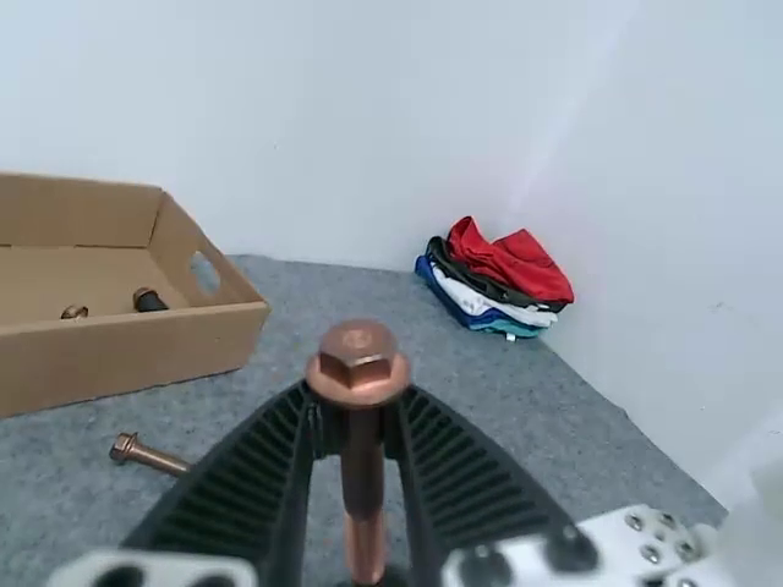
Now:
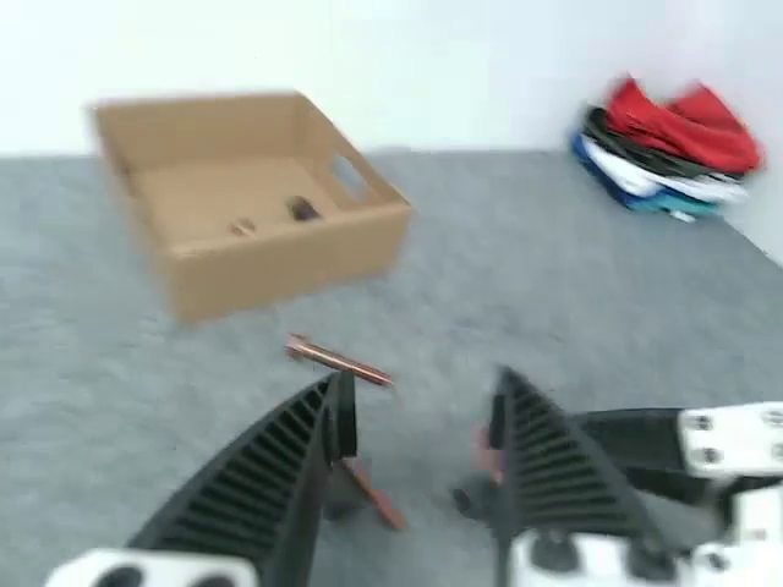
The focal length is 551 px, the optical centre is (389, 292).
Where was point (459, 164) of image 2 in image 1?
[315, 274]
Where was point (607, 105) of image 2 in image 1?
[448, 237]
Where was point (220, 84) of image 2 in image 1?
[70, 167]
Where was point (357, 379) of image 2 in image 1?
hidden
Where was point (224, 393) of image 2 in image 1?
[25, 500]
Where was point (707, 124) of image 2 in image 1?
[529, 260]
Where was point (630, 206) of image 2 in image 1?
[469, 325]
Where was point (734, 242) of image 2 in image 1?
[554, 363]
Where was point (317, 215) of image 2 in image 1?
[164, 308]
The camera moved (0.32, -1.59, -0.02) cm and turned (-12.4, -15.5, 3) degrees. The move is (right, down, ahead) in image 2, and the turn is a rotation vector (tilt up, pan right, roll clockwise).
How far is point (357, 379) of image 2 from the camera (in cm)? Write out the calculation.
Match in image 1: hidden, so can't triangulate
Estimated depth ≈ 38.8 cm
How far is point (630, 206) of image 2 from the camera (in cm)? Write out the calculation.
Match in image 1: (469, 325)
Lens distortion: small
With the camera's turn undone = (469, 325) rotated by (12.4, 15.5, -3) degrees = (633, 193)
Parallax in y = 193 - 206 = -13 px
Pixels from centre = 193 - 292 = -99 px
Depth = (focal length * move down - pixels from centre * move ahead) / parallax = (551 * (-1.59) - (-99) * (-0.02)) / (-13) = (-876.09 - 1.98) / (-13) = -878.07 / (-13) = 67.5 cm
